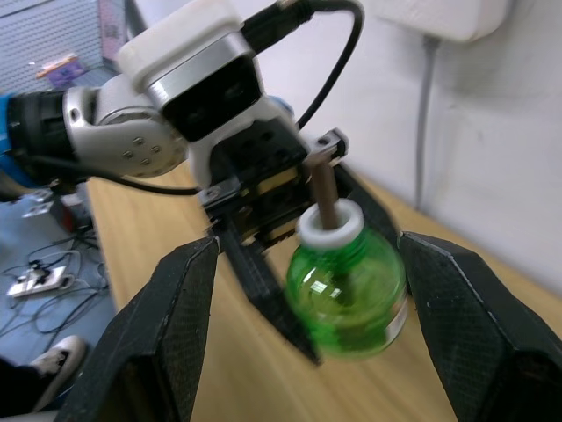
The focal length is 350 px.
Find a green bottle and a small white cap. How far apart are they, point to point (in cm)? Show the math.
Green bottle: at (346, 279), depth ~ 10.9 cm
Small white cap: at (314, 237), depth ~ 10.6 cm
Gap in the image plane ~ 1.7 cm
Depth gap = 10.9 - 10.6 = 0.3 cm
Total distance = sqrt(gap in the image plane**2 + depth gap**2) = sqrt(1.7**2 + 0.3**2) = 1.7 cm
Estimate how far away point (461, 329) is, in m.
0.071
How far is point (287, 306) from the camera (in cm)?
12.2
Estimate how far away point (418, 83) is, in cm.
28.0
